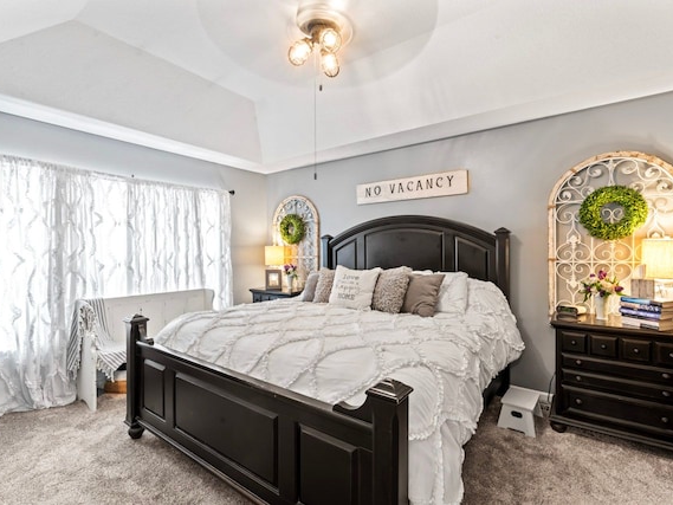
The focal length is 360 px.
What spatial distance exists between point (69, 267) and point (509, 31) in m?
4.17

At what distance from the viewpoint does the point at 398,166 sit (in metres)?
4.00

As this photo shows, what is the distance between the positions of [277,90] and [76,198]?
7.18ft

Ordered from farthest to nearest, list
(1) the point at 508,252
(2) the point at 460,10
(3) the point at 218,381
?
(1) the point at 508,252 > (2) the point at 460,10 > (3) the point at 218,381

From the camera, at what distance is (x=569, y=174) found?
2.93 m

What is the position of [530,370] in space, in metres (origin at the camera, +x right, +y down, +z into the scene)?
(1.75, 1.07, 3.17)

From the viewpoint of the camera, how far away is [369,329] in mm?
2238

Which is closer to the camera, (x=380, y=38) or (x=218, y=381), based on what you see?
(x=218, y=381)

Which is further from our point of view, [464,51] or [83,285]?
[83,285]

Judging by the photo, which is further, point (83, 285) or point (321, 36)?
point (83, 285)

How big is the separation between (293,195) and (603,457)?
4.19 m

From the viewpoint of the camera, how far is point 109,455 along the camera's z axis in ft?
7.78

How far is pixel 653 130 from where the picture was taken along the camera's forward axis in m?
2.65

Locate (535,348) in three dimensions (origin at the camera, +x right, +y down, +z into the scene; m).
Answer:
(1.78, 0.86, 3.14)

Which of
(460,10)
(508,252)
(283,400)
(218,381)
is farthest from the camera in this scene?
(508,252)

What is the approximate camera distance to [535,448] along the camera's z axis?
7.73ft

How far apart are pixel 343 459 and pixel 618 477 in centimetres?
181

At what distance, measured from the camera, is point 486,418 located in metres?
2.80

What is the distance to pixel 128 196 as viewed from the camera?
384 centimetres

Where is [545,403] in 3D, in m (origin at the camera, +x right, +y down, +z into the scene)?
(1.80, 1.30, 3.02)

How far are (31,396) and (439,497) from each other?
11.5 feet

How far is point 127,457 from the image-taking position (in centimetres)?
235

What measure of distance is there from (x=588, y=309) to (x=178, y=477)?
10.5 ft
